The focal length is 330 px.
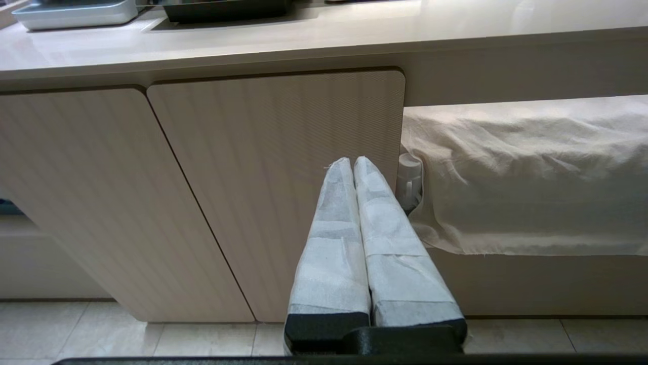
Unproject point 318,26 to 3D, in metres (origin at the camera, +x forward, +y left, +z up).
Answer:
(0.535, 0.012, 0.261)

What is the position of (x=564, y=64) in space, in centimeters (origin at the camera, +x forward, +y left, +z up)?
(47.3, -34.4, 17.7)

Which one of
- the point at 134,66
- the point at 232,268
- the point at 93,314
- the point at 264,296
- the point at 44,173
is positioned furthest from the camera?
the point at 93,314

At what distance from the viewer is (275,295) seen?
947mm

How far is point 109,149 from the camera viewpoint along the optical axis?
60.4cm

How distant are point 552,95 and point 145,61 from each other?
24.62 inches

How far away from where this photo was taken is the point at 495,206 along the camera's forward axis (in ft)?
2.60

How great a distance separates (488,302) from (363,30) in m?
0.85

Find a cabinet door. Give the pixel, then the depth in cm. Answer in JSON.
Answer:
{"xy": [283, 177], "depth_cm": 63.1}

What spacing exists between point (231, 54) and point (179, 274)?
65.3 cm

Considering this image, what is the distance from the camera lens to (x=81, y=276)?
113.9 cm

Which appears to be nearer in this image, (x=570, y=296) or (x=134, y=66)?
(x=134, y=66)

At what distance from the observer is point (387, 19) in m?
0.54

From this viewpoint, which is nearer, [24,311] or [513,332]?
[513,332]

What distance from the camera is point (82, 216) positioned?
747mm

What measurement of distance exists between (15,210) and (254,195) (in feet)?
2.83

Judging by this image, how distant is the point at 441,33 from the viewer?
0.47 m

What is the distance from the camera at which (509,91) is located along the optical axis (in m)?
0.51
